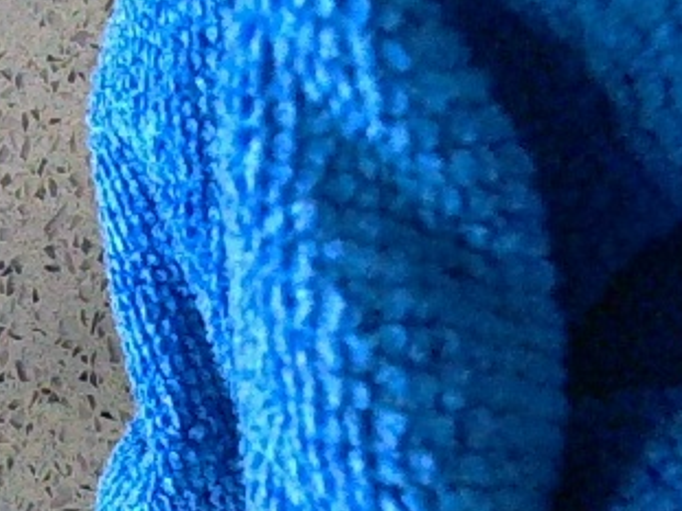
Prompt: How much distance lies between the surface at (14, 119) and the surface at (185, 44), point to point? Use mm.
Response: 69 millimeters

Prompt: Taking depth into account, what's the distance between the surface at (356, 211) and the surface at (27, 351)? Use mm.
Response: 89 millimeters

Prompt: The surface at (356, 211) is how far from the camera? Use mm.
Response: 57 millimeters

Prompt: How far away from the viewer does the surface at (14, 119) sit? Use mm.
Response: 132 millimeters

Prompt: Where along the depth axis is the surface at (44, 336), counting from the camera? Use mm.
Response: 129 millimeters

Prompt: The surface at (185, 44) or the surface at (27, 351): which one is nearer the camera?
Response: The surface at (185, 44)

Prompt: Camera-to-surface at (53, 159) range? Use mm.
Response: 130 millimeters

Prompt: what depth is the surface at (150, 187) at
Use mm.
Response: 80 millimeters

